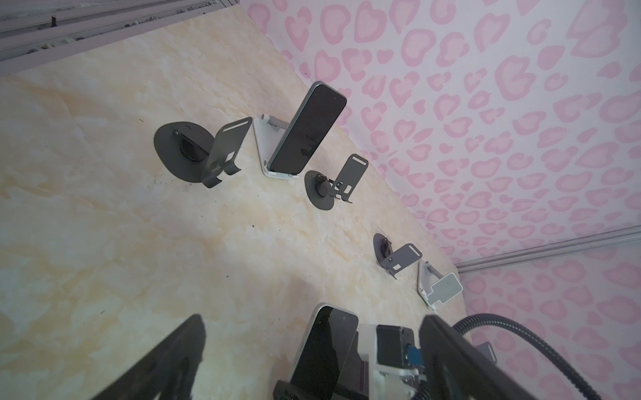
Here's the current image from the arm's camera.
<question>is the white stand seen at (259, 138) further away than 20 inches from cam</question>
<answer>No</answer>
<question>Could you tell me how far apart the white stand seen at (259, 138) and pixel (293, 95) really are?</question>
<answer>7.8 inches</answer>
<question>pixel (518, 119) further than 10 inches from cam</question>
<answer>Yes</answer>
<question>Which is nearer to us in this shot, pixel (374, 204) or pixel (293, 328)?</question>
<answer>Pixel (293, 328)</answer>
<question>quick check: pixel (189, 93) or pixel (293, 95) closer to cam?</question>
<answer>Pixel (189, 93)</answer>
